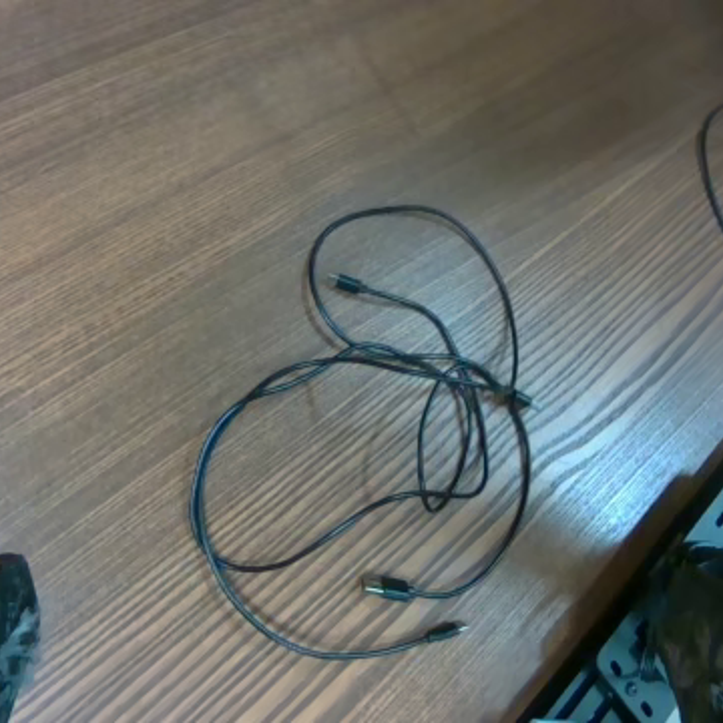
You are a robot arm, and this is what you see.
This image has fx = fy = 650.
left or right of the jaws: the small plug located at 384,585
right
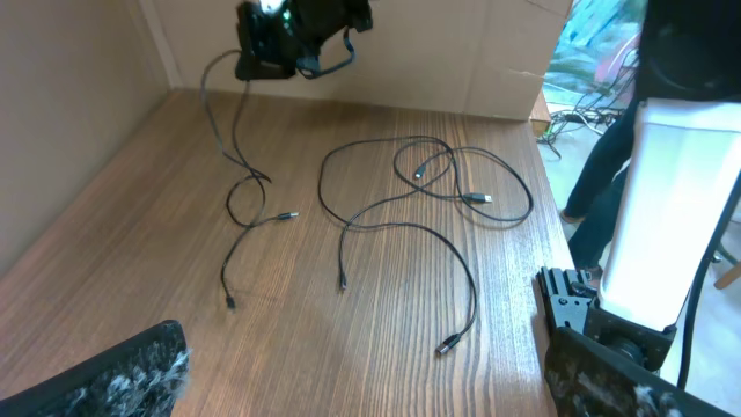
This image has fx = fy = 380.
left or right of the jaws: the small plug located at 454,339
right
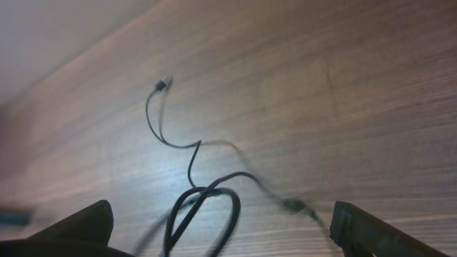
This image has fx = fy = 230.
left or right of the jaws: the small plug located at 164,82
left
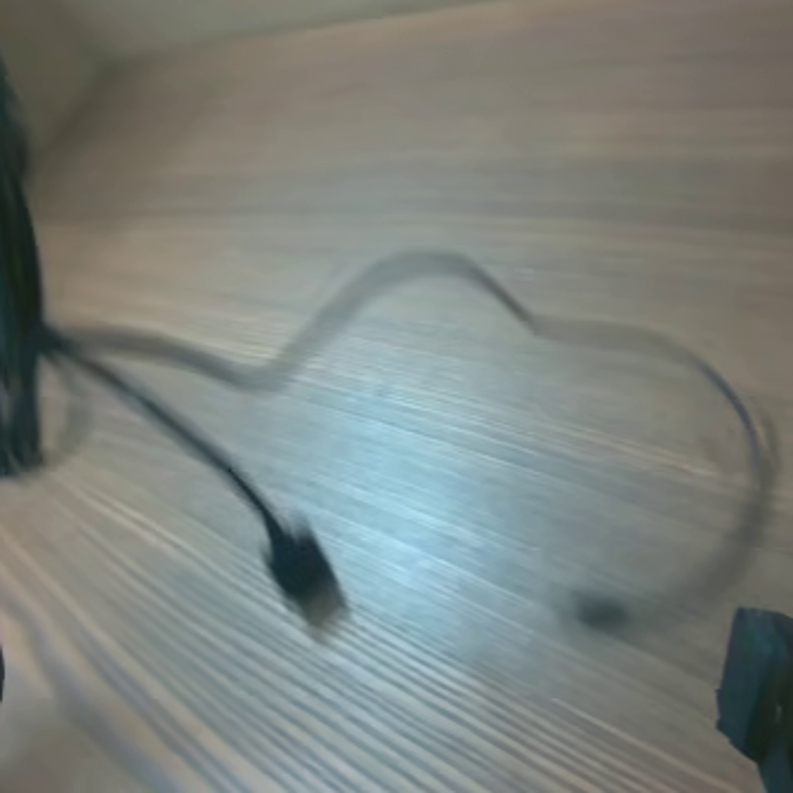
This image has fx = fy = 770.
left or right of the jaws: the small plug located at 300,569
left
